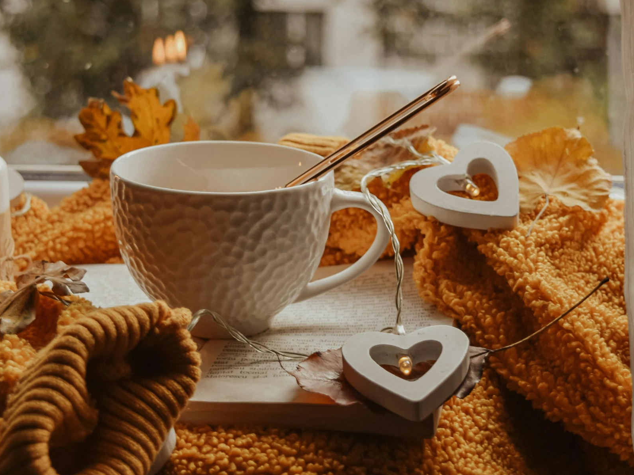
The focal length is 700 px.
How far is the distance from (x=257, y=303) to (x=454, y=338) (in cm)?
14

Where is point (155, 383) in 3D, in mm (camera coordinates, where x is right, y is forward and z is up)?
(-84, 365, -77)

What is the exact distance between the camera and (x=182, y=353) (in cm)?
38

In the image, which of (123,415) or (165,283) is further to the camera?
(165,283)

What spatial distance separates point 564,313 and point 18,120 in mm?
850

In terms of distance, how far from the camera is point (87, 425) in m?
0.34

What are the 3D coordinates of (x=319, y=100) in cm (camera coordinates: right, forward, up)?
(0, 104, 20)

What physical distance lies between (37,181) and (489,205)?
676 mm

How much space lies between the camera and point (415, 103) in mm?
514

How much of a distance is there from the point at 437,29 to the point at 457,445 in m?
0.68

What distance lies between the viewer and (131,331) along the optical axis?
0.35 meters

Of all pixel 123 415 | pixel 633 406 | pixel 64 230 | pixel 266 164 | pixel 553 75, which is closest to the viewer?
pixel 123 415

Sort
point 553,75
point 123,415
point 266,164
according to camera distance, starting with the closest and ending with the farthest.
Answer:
point 123,415, point 266,164, point 553,75

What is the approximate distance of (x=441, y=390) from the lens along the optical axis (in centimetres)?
40

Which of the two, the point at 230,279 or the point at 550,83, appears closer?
the point at 230,279

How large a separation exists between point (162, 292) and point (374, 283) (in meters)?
0.22

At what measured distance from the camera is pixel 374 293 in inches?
24.6

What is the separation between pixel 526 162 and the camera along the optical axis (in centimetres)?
64

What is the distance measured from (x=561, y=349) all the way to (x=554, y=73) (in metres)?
0.57

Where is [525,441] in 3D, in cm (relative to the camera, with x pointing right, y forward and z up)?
(15, 50, -15)

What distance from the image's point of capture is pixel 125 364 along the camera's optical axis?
363mm

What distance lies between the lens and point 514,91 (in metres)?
0.97
